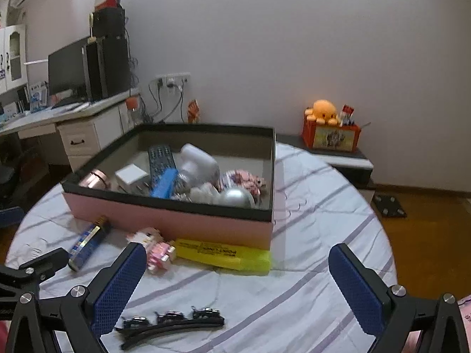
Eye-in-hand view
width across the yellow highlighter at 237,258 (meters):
0.023
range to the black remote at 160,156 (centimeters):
35.7
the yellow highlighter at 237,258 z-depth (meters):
0.195
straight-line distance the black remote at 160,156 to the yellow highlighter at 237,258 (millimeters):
238
